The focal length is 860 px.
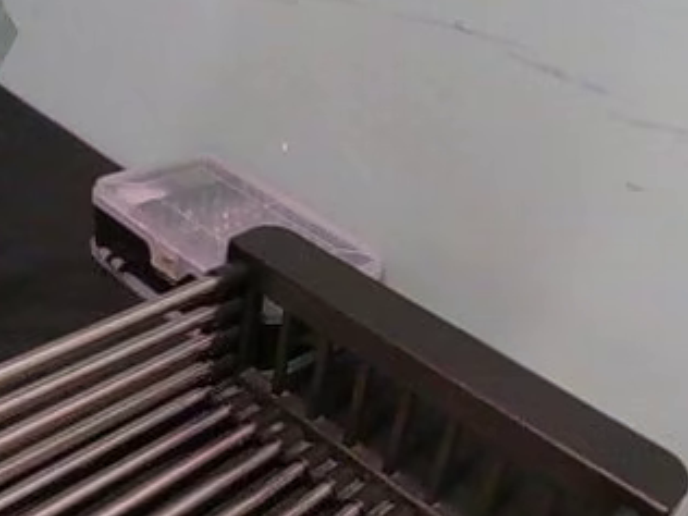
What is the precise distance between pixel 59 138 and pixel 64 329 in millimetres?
256

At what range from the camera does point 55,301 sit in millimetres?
477

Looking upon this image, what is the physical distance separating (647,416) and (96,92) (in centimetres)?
45.5

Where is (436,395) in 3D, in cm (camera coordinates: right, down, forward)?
(3.6, 5.3, 33.1)

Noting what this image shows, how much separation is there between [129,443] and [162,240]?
0.124m

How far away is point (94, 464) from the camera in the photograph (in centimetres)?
36.2

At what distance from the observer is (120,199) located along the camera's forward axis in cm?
48.7

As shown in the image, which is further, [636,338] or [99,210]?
[99,210]

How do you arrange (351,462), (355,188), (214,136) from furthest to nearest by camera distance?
(214,136) → (355,188) → (351,462)

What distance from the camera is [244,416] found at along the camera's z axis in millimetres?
400

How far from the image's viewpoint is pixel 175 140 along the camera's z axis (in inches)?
23.27

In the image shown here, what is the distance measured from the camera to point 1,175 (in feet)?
1.955

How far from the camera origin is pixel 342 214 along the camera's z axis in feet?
1.630

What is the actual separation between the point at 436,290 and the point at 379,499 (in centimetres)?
13.2

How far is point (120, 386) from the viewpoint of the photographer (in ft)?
1.174

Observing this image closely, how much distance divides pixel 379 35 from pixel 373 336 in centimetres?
17.6

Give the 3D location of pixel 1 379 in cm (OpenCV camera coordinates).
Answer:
(-12.3, 4.4, 30.4)

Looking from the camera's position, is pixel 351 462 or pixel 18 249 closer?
pixel 351 462

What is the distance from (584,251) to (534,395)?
0.098m

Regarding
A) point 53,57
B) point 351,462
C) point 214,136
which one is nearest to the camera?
point 351,462

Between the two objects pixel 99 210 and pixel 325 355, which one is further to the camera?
pixel 99 210

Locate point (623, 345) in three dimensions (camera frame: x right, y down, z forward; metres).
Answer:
(0.128, 0.040, 0.392)

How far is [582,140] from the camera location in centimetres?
38.0
